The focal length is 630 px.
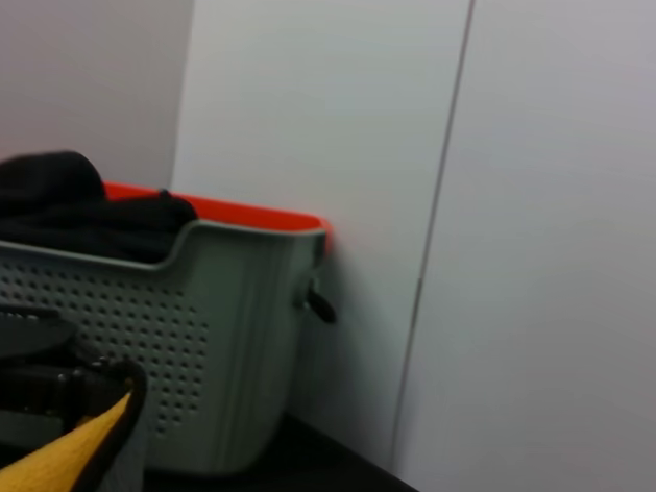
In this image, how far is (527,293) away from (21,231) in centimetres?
39.5

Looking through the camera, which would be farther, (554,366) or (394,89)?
(394,89)

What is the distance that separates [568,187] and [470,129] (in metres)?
0.107

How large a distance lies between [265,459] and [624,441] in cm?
29.4

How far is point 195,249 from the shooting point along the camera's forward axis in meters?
0.441

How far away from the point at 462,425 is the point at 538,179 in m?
0.230

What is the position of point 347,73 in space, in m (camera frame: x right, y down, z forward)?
(0.021, -0.181, 0.662)

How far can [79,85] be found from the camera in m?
0.726

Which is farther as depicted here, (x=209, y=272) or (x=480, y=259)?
(x=480, y=259)

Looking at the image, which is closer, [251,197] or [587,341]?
[587,341]

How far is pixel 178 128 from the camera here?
2.705ft

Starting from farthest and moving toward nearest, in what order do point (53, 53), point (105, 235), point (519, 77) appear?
point (53, 53)
point (519, 77)
point (105, 235)

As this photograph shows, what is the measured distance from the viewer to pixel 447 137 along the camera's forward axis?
0.594 metres

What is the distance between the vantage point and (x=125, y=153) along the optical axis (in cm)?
78.2

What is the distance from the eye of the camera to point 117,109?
30.05 inches

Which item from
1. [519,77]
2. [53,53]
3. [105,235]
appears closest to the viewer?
[105,235]

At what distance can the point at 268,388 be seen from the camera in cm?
51.7

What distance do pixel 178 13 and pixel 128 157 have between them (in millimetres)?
191

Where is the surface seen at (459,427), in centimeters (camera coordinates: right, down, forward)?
(12.0, 16.6, 57.7)

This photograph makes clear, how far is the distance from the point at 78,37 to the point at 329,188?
0.329 m

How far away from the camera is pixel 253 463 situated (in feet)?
1.762

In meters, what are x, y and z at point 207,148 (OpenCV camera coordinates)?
(-0.153, -0.123, 0.799)

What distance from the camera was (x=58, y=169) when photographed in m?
0.497
